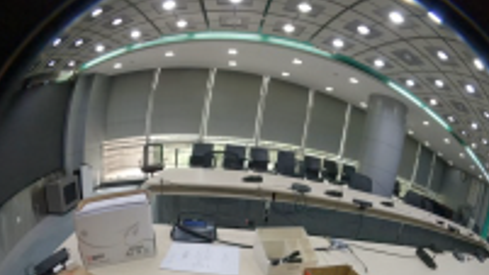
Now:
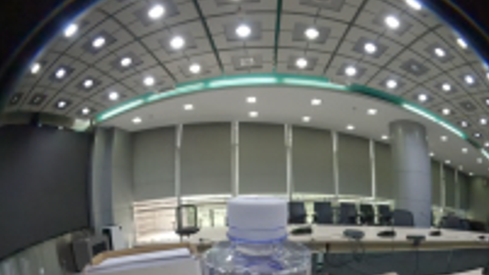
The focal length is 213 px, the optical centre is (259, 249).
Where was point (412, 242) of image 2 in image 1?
[358, 206]
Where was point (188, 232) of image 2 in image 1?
[152, 169]
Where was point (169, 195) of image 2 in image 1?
[138, 134]
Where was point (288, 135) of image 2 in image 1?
[264, 85]
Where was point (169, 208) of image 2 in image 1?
[137, 146]
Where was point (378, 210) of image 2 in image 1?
[342, 169]
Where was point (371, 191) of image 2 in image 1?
[338, 150]
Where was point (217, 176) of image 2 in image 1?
[188, 117]
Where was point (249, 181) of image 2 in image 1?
[218, 124]
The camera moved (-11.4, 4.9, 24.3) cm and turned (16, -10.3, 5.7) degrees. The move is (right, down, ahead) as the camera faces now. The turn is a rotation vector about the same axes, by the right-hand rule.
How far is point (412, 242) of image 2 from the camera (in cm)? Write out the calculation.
Match in image 1: (358, 206)
Lens distortion: too large to triangulate
Depth: about 171.6 cm
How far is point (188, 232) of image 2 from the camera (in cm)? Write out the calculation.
Match in image 1: (152, 169)
Lens distortion: too large to triangulate
Depth: about 428.0 cm
